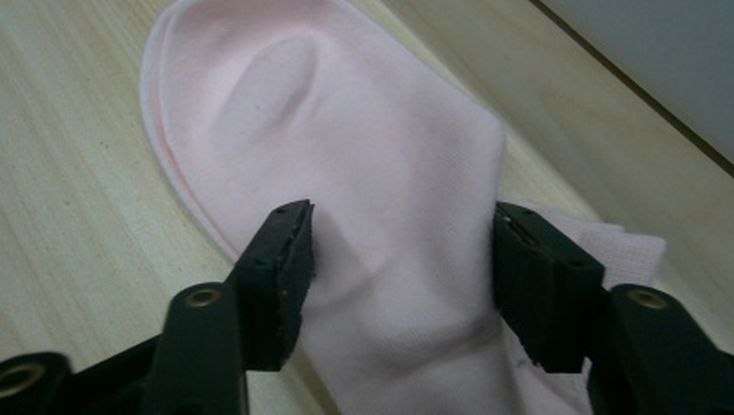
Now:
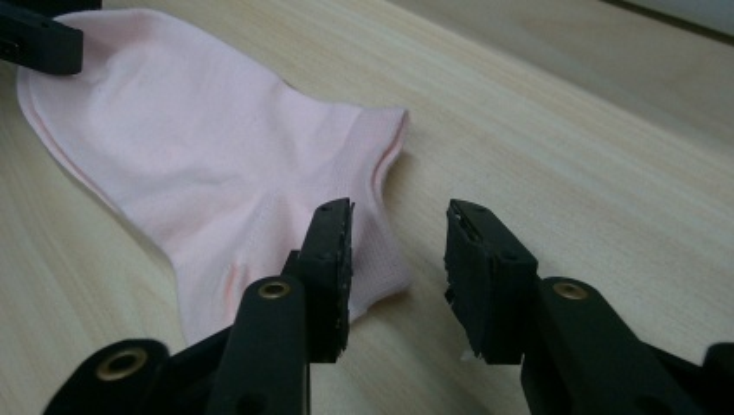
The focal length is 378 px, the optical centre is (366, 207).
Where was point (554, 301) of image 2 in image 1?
on the gripper
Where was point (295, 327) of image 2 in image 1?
on the gripper
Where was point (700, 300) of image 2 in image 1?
out of view
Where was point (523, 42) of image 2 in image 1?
[539, 122]
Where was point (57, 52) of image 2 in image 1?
moved
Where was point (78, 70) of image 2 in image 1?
moved
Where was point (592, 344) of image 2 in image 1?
on the gripper
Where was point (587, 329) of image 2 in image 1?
on the gripper
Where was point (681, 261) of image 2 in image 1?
out of view
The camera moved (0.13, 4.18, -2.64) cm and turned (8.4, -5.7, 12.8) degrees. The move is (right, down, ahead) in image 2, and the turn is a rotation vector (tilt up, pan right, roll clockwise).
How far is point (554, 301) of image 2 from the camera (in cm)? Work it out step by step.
Same point in image 1: it moves with the camera, so can't triangulate
Depth by eye ≈ 6.3 cm
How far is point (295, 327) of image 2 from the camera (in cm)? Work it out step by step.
Same point in image 1: it moves with the camera, so can't triangulate
Depth by eye ≈ 5.7 cm
